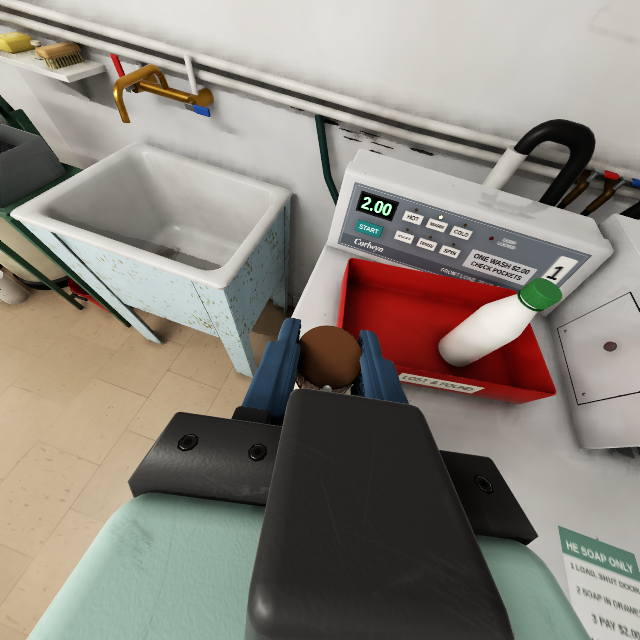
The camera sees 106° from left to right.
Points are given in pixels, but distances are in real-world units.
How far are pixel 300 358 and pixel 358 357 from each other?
32 millimetres

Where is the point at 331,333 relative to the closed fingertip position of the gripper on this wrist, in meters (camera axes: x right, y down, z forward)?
(0.002, -0.007, -0.020)

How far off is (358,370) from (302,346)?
0.107 feet

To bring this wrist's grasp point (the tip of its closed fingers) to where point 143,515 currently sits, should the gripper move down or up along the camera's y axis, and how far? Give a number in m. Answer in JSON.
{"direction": "down", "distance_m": 0.023}

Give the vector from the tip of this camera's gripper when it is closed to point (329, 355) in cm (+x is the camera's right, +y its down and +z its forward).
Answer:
(0.0, 0.5, -2.7)

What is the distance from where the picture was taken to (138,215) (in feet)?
3.296

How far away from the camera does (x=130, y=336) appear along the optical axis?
4.420 feet

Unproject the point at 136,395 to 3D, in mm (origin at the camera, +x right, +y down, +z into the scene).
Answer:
(-917, 377, 1197)

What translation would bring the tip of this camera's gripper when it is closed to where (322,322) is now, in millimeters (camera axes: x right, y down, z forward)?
(0, -10, 321)

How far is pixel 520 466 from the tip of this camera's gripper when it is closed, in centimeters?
45.0

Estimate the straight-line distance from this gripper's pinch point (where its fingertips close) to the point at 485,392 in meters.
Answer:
0.392

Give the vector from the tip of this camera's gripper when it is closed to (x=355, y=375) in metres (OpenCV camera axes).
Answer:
(0.014, 0.015, -0.031)

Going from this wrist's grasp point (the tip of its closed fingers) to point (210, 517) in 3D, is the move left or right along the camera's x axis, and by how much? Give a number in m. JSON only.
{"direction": "left", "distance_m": 0.027}

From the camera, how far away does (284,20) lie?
1.931 ft

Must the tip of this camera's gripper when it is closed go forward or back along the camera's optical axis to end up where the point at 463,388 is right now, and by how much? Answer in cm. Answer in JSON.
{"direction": "forward", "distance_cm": 25.0}

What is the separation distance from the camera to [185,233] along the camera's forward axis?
116.9 cm

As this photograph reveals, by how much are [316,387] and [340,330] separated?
0.117ft

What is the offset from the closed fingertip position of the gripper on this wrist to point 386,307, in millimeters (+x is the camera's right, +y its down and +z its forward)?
(138, -41, 356)

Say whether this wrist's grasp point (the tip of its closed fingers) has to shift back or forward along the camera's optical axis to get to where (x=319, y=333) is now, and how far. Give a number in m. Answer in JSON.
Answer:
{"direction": "back", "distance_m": 0.021}

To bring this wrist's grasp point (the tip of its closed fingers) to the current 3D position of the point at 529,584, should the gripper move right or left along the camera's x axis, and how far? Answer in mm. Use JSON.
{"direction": "right", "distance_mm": 36}
